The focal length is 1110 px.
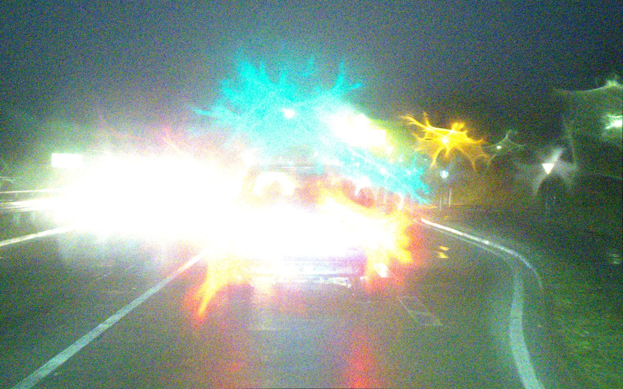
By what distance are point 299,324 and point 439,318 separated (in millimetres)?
1563

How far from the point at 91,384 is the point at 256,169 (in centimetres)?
464

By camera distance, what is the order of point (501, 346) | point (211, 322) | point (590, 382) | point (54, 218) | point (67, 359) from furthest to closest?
point (54, 218) → point (211, 322) → point (501, 346) → point (67, 359) → point (590, 382)

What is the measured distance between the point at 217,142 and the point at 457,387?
5.21 m

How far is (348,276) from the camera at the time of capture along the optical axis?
12.6 metres

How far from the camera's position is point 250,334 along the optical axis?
10.9 metres

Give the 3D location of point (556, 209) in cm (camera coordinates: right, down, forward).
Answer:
(1177, 90, 5299)

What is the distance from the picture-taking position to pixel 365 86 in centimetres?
6270

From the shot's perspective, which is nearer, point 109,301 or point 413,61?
point 109,301

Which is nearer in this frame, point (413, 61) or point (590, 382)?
point (590, 382)

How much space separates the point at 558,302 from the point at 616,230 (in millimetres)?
22984

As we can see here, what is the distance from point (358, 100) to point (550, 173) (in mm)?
13697

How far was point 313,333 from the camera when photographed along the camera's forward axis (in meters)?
10.9

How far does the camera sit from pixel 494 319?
1240 centimetres

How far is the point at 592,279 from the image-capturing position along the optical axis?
16.4 meters

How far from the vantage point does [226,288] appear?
1250 centimetres

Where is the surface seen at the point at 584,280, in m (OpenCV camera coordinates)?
(4.03, 1.31, 16.28)

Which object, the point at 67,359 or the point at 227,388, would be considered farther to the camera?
the point at 67,359

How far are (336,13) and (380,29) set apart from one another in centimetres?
262

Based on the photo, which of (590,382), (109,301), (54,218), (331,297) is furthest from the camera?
(54,218)

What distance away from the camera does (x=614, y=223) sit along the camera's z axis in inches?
1446

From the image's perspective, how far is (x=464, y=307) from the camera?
13.6 metres

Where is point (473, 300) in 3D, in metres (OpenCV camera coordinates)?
(2.13, 1.42, 14.41)
